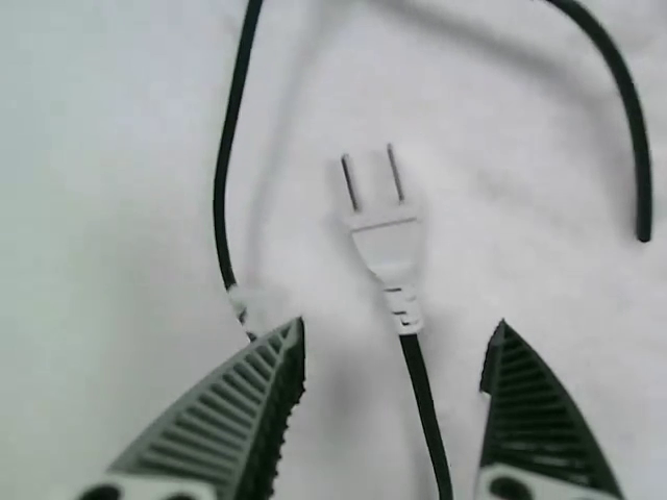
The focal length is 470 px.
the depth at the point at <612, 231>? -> Around 0.126 metres.
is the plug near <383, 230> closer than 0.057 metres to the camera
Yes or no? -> No.
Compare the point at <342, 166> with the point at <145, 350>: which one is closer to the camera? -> The point at <342, 166>.
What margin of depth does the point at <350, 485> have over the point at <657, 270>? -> Around 0.045 metres.
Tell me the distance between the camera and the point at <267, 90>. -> Around 0.133 metres.
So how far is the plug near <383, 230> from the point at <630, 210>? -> Around 0.065 metres.
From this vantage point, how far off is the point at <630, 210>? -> Around 0.123 metres.
